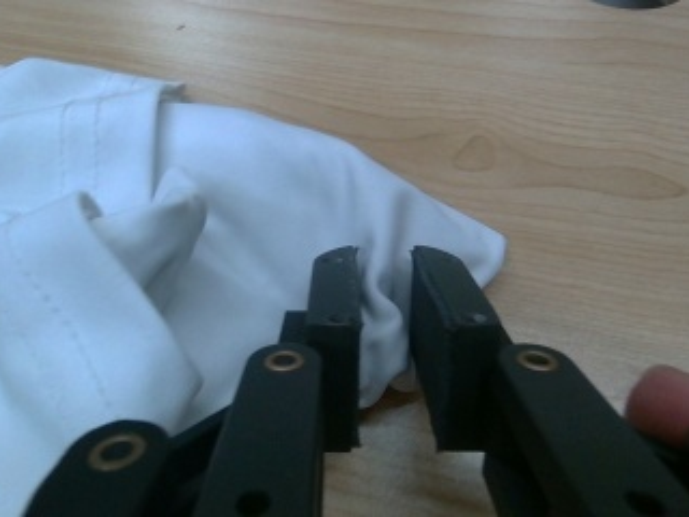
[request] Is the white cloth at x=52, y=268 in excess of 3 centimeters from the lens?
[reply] Yes
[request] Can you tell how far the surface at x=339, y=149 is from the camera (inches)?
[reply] I'd say 4.6 inches.
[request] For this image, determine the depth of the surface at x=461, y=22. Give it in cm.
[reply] Approximately 17.1 centimeters.
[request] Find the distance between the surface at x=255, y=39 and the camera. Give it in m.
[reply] Somewhere near 0.173 meters.
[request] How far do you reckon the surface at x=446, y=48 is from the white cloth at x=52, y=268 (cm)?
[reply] Roughly 14.3 centimeters.
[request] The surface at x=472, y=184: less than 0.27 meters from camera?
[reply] Yes
